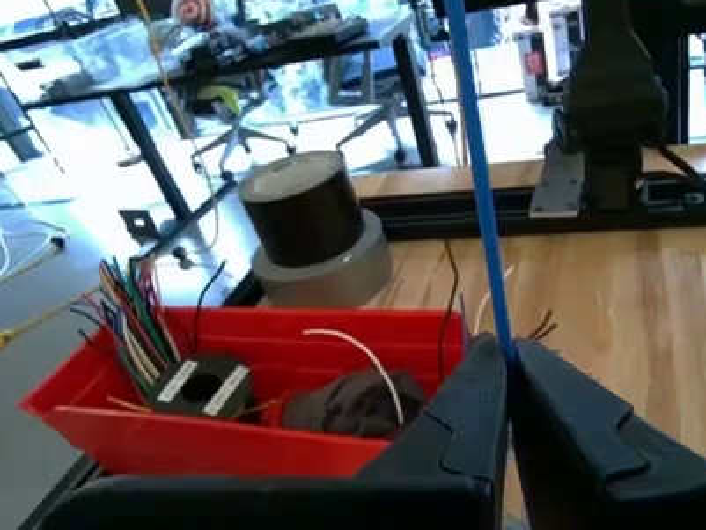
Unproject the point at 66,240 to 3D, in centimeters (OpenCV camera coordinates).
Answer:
(-119.8, -10.2, 261.8)

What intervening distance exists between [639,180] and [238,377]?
13.40 inches

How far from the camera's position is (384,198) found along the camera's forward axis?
0.581m

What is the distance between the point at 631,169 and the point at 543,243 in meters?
0.103

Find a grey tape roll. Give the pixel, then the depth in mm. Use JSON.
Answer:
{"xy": [314, 226], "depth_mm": 459}

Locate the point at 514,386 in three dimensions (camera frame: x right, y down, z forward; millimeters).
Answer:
(25, 19, 86)

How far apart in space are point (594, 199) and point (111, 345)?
0.369m

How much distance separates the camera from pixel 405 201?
0.555 meters

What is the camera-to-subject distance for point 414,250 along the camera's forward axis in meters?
0.504

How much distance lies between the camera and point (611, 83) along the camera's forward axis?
1.439 feet

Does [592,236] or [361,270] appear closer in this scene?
[592,236]

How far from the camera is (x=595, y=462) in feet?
0.188

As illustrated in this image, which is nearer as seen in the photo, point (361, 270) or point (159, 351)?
point (159, 351)

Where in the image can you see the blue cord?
(490, 263)

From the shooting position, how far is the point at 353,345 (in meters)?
0.349

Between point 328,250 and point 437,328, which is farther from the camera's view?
point 328,250

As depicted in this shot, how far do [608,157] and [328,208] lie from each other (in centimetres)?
24.1

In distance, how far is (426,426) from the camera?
0.069 meters

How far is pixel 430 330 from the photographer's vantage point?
0.323 m
